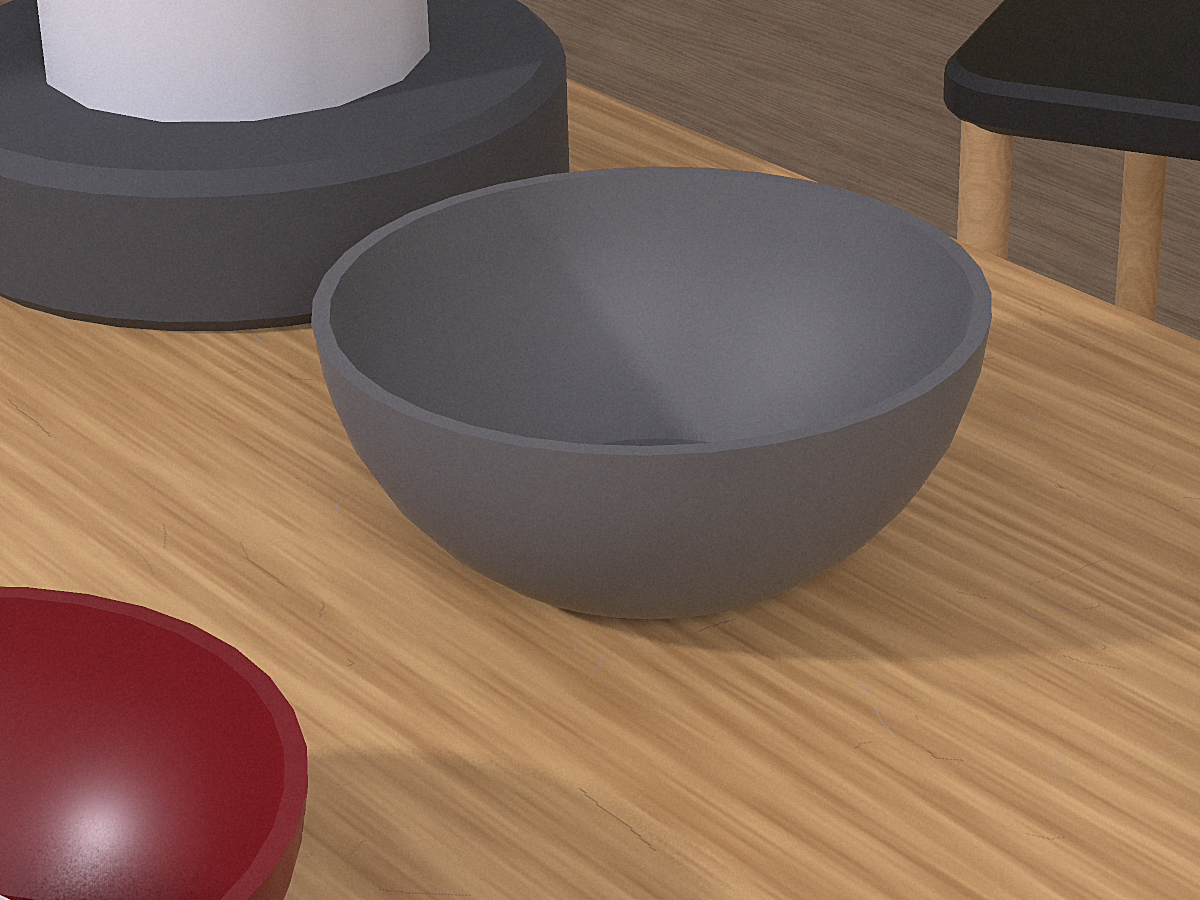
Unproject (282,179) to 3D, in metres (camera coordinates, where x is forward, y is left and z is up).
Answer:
(0.570, 0.063, 0.053)

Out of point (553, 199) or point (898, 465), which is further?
point (553, 199)

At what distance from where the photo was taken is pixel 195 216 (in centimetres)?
57.0

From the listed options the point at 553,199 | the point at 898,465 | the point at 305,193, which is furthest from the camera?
the point at 305,193

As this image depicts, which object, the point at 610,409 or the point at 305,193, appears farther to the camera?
the point at 305,193

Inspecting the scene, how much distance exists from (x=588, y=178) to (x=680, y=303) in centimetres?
2.9

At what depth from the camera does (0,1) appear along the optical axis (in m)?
3.09

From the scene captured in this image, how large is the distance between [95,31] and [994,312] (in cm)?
19.2

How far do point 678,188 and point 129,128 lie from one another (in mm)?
127

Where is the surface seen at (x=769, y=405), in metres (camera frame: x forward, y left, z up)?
(0.526, -0.031, 0.008)

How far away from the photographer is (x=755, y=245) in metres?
0.53

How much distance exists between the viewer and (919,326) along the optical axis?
50.5 centimetres

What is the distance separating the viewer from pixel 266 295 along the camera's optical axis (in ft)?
1.90

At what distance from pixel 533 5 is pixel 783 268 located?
2.55m

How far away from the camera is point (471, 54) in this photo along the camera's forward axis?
2.049ft

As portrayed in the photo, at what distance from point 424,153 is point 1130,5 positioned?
3.651 feet

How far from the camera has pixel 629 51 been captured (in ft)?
9.54

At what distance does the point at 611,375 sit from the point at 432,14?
14.8 centimetres

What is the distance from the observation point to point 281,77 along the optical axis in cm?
59.1

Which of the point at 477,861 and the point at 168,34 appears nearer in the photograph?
the point at 477,861

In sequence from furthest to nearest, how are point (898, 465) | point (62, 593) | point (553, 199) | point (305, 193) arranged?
point (305, 193) → point (553, 199) → point (898, 465) → point (62, 593)

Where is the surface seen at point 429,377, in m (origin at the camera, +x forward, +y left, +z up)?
(0.515, 0.030, 0.013)

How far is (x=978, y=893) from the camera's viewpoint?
0.41 meters
